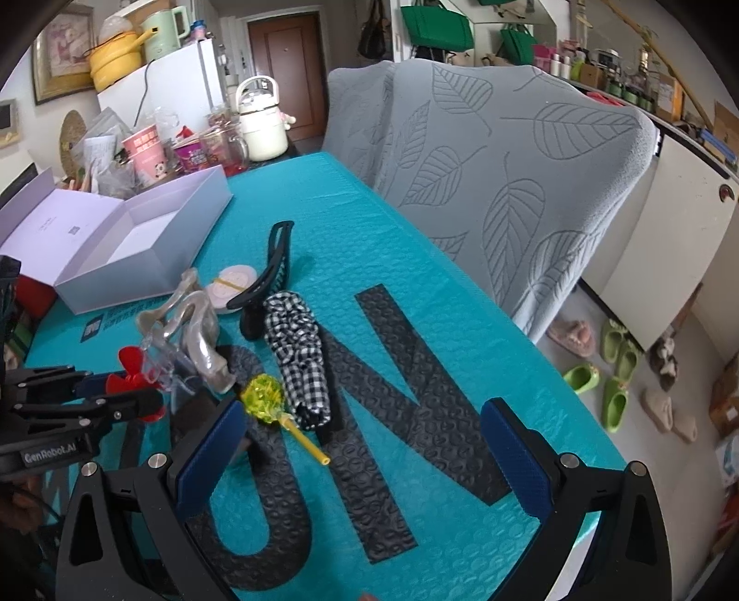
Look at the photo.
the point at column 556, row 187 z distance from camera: 23.7 centimeters
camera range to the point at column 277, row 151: 51.7 centimeters
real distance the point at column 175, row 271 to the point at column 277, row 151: 40.7 centimeters
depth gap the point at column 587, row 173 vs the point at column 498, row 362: 3.5 centimeters
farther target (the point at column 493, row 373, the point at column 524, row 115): the point at column 524, row 115
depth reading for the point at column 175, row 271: 24.6 centimeters
